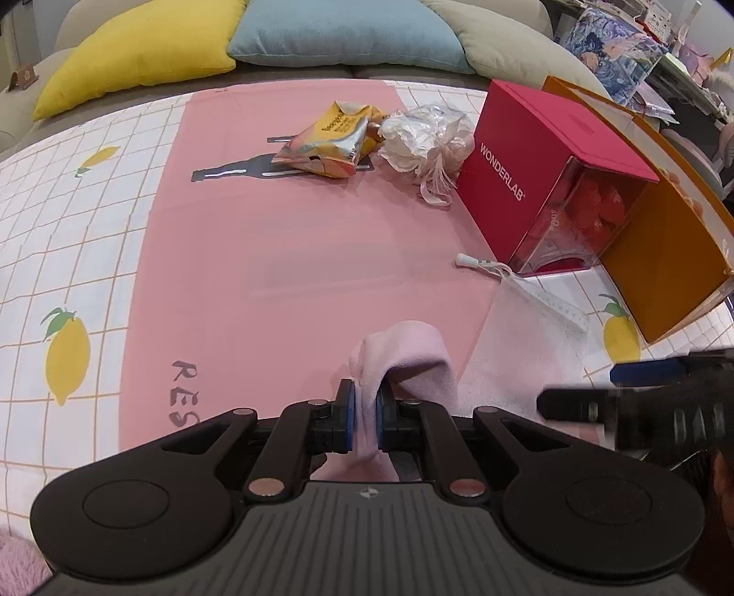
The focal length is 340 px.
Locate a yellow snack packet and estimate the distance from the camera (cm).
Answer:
[330,137], 26.9 cm

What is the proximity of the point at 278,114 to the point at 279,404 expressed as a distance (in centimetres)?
33.8

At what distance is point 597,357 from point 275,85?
50.5 centimetres

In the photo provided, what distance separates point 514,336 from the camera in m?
0.227

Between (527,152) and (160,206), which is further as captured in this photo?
(160,206)

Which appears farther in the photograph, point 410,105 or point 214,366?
point 410,105

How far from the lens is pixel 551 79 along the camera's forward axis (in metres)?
0.288

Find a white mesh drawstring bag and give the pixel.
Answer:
(523,339)

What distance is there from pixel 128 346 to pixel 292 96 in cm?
37.2

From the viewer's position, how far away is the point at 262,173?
0.288m

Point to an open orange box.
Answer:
(664,247)

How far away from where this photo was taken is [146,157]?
0.958ft

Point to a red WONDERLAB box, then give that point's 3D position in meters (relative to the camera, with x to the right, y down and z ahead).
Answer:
[546,170], at (0.116, -0.089, 0.189)

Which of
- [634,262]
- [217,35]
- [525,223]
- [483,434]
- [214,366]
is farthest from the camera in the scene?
[217,35]

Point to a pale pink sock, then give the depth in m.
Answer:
[404,362], 0.129 m

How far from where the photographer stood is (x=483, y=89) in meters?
0.546

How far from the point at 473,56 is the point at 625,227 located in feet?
1.462

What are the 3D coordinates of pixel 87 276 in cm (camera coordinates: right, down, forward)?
(-22.6, -2.4, 20.5)

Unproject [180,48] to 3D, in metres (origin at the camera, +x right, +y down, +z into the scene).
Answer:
(-0.297, -0.406, 0.360)

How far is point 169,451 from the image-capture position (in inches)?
2.52

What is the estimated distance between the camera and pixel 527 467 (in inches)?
2.39

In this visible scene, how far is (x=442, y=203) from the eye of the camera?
0.288 meters
